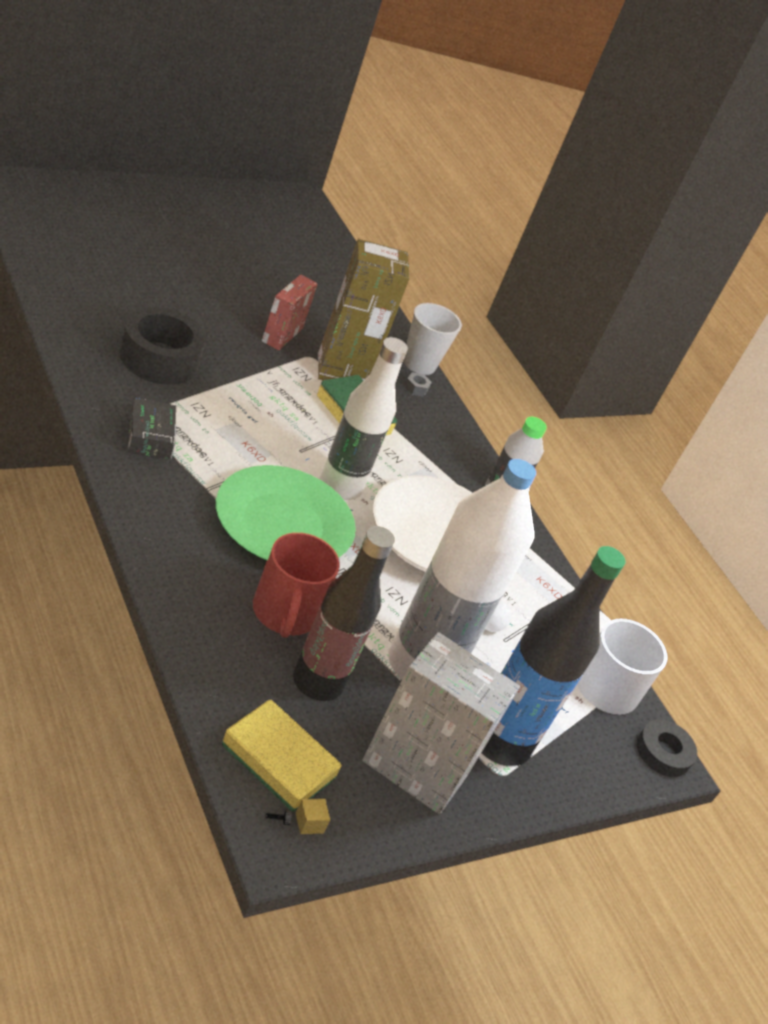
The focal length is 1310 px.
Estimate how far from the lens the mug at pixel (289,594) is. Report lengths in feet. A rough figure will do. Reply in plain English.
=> The z-distance from the camera to the mug at pixel (289,594) is 5 feet.
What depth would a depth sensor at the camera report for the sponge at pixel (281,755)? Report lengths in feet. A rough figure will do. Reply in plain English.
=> The image puts the sponge at pixel (281,755) at a depth of 4 feet.
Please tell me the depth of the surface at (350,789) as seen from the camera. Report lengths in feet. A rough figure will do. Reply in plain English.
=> The camera depth at the surface at (350,789) is 5 feet.
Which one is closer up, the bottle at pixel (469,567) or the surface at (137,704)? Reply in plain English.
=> Of the two, the bottle at pixel (469,567) and the surface at (137,704), the one nearest the camera is the bottle at pixel (469,567).
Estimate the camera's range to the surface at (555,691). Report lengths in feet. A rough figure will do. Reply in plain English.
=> The image puts the surface at (555,691) at a depth of 5 feet.
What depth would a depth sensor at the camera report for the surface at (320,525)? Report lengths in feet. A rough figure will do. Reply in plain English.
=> The surface at (320,525) appears at a camera distance of 5 feet.
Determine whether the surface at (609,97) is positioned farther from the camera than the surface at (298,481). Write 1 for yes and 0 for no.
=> 1
